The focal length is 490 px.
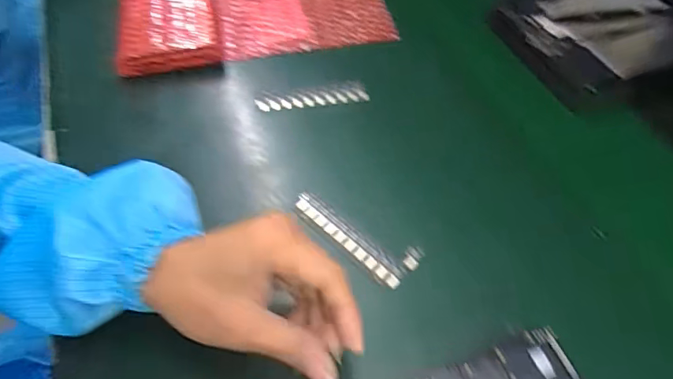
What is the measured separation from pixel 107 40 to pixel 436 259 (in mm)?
501

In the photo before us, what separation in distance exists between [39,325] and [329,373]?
6.55 inches

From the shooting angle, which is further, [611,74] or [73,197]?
[611,74]

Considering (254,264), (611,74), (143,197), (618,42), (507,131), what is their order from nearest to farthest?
(254,264) < (143,197) < (611,74) < (618,42) < (507,131)

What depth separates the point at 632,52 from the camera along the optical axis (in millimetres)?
477

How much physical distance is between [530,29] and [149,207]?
1.295 ft

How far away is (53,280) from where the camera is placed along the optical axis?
254 mm

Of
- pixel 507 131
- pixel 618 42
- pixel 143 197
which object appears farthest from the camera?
pixel 507 131

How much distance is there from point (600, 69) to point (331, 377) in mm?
363

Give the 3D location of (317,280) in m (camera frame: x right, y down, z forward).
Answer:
(-0.010, 0.046, 0.250)

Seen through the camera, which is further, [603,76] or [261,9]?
[261,9]

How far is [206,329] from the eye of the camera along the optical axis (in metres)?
0.254

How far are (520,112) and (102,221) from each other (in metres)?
0.455

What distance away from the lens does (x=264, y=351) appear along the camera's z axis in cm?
25.3

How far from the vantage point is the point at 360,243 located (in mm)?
361

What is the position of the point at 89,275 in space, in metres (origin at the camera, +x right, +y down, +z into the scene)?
(-0.127, 0.044, 0.255)

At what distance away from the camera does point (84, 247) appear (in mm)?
258

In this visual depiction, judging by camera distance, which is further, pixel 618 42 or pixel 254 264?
pixel 618 42

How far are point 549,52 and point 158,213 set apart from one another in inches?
15.04

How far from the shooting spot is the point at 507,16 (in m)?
0.505

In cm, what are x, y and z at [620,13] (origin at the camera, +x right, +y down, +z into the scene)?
(29.6, -18.4, 50.7)

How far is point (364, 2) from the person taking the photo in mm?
531

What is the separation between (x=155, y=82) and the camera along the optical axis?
47.4cm
